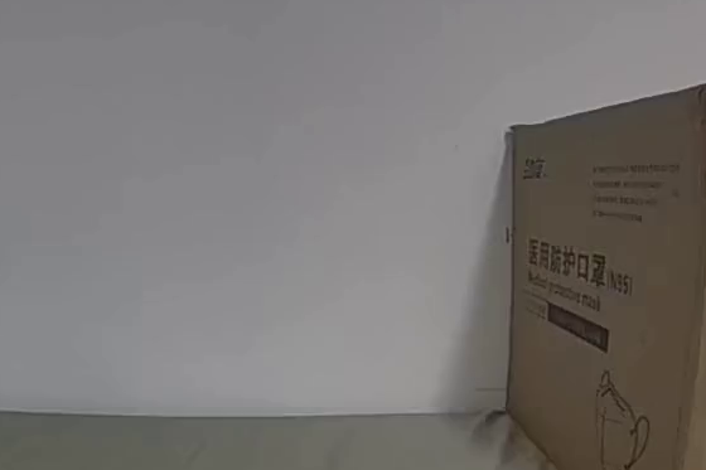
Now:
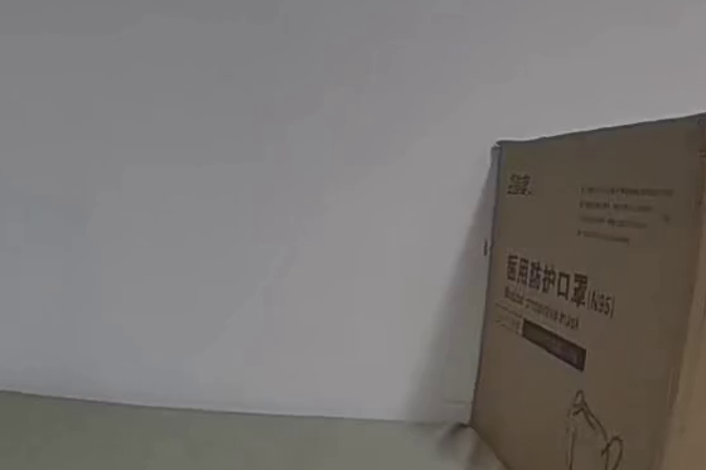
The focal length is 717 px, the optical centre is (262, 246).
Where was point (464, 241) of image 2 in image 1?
[485, 229]
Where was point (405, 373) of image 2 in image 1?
[434, 364]
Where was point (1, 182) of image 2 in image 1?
[23, 208]
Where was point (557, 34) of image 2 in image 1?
[561, 13]
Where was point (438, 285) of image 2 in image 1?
[462, 275]
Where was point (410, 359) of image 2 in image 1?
[440, 351]
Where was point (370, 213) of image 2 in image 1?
[388, 209]
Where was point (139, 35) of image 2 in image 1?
[145, 53]
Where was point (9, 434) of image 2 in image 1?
[48, 454]
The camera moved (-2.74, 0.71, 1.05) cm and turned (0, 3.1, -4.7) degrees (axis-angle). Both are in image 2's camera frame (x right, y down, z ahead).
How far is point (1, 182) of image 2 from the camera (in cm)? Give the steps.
Same point in image 1: (23, 208)
Lens distortion: too large to triangulate
Estimated depth ≈ 116.0 cm
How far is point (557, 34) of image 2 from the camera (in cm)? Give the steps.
Same point in image 1: (561, 13)
Lens distortion: too large to triangulate
Estimated depth ≈ 116.5 cm
